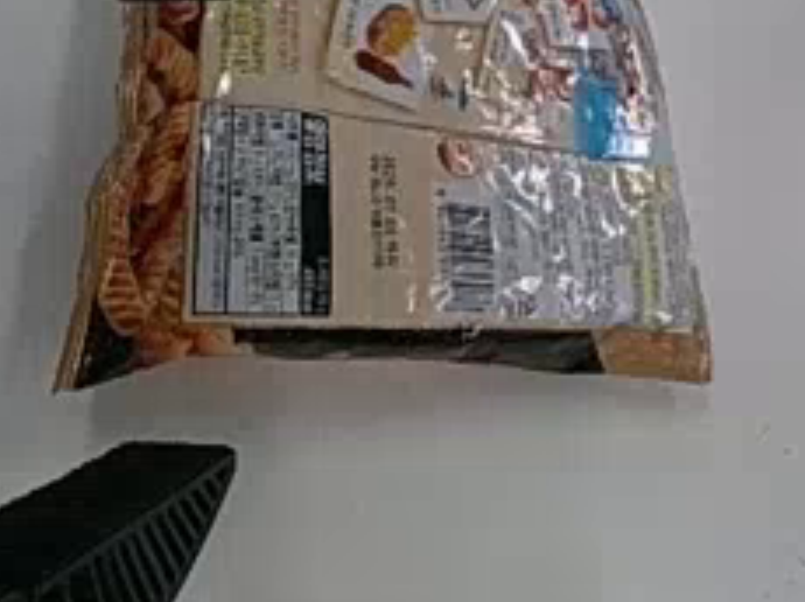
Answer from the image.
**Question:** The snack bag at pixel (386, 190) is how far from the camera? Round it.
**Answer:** 0.22 m

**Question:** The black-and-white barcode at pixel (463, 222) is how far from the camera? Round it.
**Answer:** 0.23 m

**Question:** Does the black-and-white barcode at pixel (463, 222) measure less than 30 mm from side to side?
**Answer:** yes

